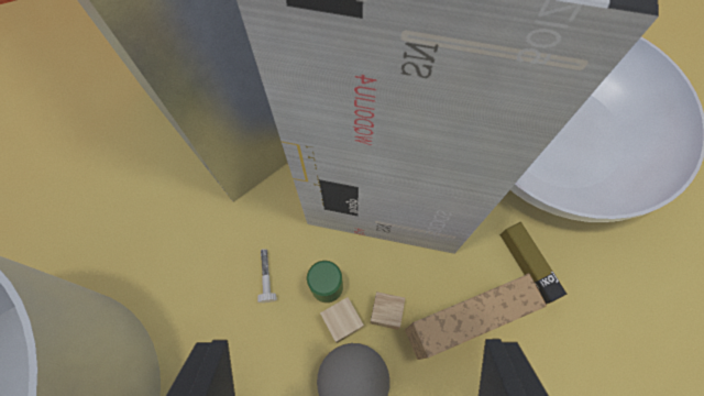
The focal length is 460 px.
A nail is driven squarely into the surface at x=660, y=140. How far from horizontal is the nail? 53 deg.
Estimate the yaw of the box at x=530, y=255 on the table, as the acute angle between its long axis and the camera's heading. 25 deg.
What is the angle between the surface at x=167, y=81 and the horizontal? 90 deg.
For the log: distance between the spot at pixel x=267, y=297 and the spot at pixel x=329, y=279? 4.7 centimetres.
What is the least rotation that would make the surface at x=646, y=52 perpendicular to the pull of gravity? 83 deg.
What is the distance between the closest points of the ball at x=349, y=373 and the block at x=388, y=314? 1.5 centimetres.
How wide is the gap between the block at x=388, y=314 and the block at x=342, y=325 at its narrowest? 0.5 centimetres.
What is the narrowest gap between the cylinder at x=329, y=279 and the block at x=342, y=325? 0.5 centimetres.
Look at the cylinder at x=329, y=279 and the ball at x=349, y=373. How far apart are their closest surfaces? 2.9 centimetres.
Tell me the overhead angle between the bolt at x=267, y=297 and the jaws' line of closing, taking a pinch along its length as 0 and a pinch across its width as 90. 83 deg.
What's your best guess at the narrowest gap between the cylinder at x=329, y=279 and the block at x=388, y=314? 2.2 centimetres.
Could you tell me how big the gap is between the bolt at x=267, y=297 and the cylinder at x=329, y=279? 2.3 centimetres.
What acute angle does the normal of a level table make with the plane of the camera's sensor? 69 deg.
